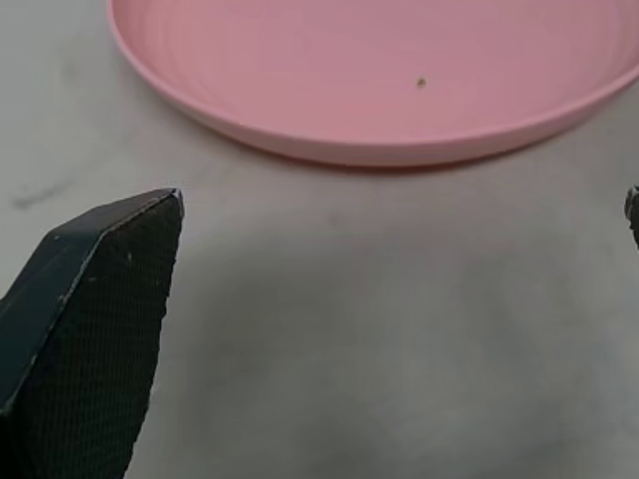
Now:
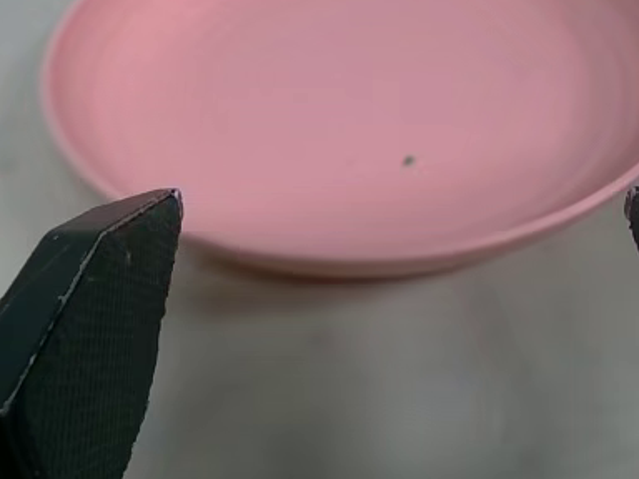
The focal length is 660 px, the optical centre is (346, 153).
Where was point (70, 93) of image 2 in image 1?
[130, 16]
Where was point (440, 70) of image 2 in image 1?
[456, 11]
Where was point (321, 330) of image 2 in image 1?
[339, 213]
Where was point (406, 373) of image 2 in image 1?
[408, 248]
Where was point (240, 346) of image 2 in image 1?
[269, 222]
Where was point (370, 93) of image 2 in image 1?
[392, 28]
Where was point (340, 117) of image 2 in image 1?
[364, 46]
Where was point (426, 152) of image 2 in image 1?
[438, 77]
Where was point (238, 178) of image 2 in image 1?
[273, 92]
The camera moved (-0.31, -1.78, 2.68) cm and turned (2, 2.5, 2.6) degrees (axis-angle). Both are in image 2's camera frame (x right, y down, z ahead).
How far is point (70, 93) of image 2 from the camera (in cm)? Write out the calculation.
Match in image 1: (130, 16)
Lens distortion: small
Corrected for the turn = (130, 16) rotated by (-2, -2.5, -2.6) degrees = (94, 49)
Shift in y = 49 - 93 = -44 px
Pixels from centre = 49 - 153 = -104 px
Depth = (focal length * move down - pixels from centre * move ahead) / shift = (660 * (-1.78) - (-104) * 2.68) / (-44) = (-1174.8 - (-278.72)) / (-44) = -896.08 / (-44) = 20.4 cm
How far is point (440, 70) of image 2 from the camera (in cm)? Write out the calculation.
Match in image 1: (456, 11)
Lens distortion: small
Corrected for the turn = (456, 11) rotated by (-2, -2.5, -2.6) degrees = (420, 32)
Shift in y = 32 - 70 = -38 px
Pixels from centre = 32 - 153 = -121 px
Depth = (focal length * move down - pixels from centre * move ahead) / shift = (660 * (-1.78) - (-121) * 2.68) / (-38) = (-1174.8 - (-324.28)) / (-38) = -850.52 / (-38) = 22.4 cm
